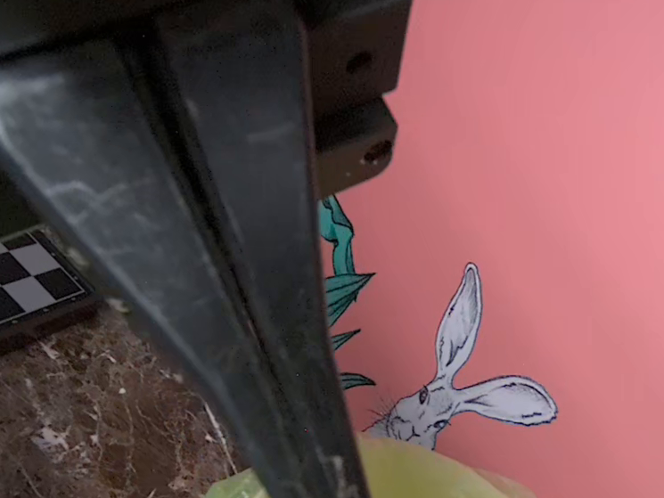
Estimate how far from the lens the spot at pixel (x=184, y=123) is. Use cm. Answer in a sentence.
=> The spot at pixel (x=184, y=123) has a depth from the camera of 9.0 cm.
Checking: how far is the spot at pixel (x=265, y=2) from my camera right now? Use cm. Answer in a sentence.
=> Looking through the camera, the spot at pixel (x=265, y=2) is about 9.4 cm away.
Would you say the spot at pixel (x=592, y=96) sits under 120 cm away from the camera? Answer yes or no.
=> yes
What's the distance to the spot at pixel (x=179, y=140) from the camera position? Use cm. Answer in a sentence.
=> The distance between the lens and the spot at pixel (x=179, y=140) is 9.3 cm.
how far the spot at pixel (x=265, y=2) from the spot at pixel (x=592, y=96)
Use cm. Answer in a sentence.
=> In the real scene, the spot at pixel (x=265, y=2) and the spot at pixel (x=592, y=96) are separated by 50.5 cm, point to point.
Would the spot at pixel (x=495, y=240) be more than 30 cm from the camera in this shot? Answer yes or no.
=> yes
